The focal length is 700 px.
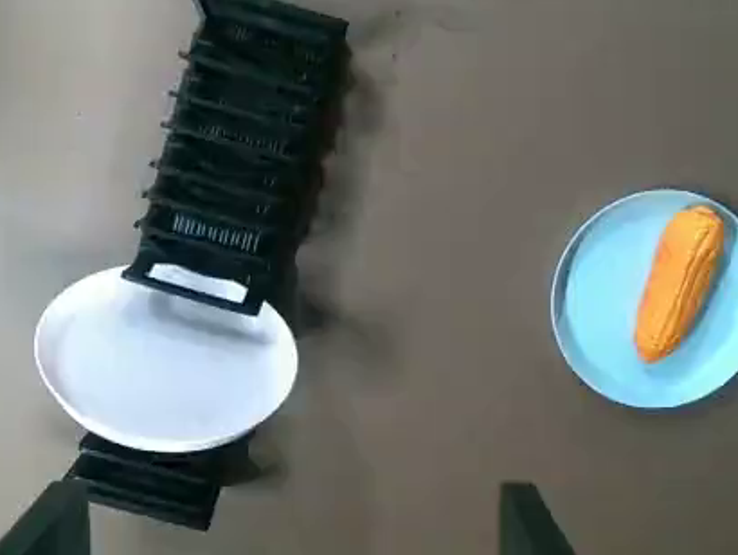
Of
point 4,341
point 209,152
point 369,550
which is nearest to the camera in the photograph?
point 209,152

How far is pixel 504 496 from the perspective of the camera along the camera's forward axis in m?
0.139

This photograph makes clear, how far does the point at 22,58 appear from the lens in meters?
0.548

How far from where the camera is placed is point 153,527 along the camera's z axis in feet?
2.008

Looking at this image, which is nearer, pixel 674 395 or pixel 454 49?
pixel 454 49

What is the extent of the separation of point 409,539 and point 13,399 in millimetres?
366

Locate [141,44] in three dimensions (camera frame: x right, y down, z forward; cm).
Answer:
(-18.6, -19.0, 55.2)

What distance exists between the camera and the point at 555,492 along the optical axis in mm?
628

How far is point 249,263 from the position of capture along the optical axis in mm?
545

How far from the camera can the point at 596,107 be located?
580 mm

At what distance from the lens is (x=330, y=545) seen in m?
0.624

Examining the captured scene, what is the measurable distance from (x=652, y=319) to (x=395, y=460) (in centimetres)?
24.6

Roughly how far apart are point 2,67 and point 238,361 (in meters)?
0.310

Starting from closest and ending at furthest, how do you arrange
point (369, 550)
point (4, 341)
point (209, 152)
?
point (209, 152)
point (4, 341)
point (369, 550)

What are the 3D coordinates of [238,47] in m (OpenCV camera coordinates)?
(-0.103, -0.180, 0.535)

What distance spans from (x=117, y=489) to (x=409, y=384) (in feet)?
0.819

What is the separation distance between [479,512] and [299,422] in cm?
17.8

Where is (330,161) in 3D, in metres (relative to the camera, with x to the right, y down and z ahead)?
(-0.032, -0.096, 0.574)

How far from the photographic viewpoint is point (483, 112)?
1.889ft

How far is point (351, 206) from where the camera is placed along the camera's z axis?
581 mm

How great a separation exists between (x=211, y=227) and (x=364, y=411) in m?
0.205

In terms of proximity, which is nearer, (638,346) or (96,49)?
(96,49)
